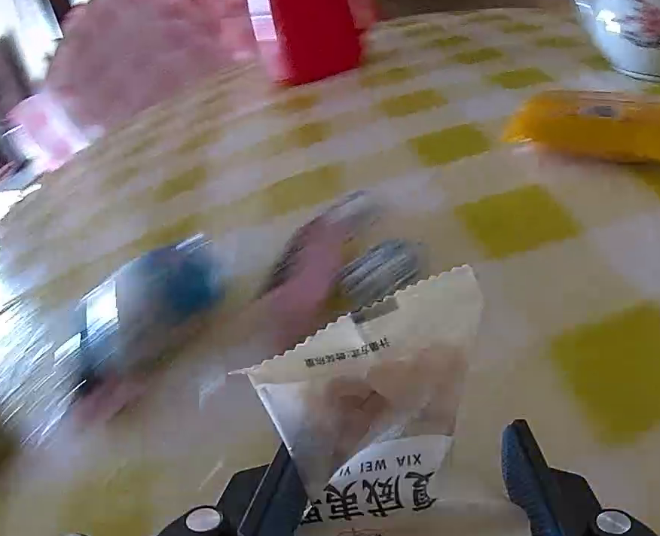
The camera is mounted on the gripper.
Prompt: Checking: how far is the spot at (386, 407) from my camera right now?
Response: 10.0 centimetres

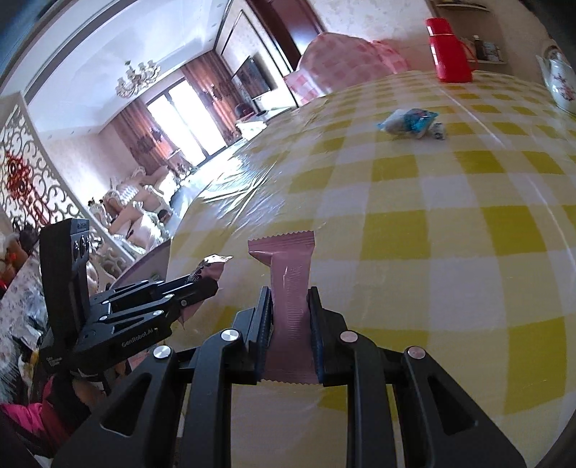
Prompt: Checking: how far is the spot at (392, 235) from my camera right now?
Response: 17.3 centimetres

